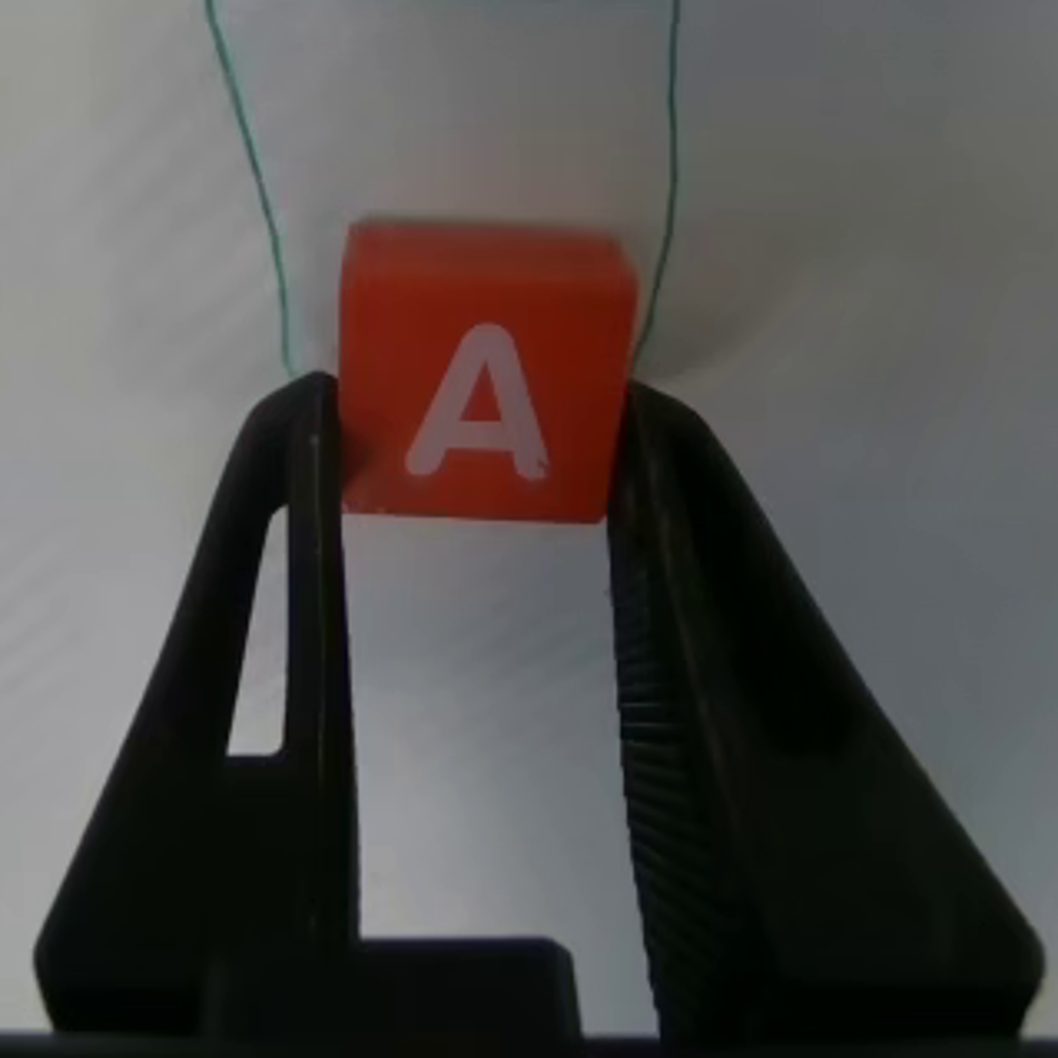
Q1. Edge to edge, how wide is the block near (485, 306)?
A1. About 0.029 metres

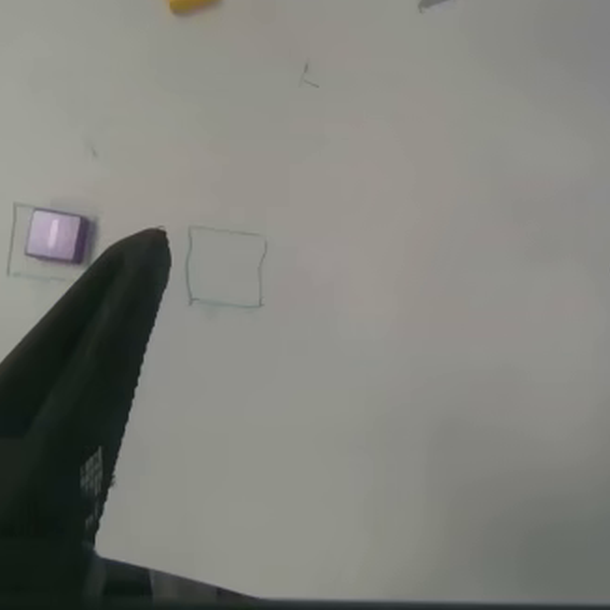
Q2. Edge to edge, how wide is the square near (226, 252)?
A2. About 0.049 metres

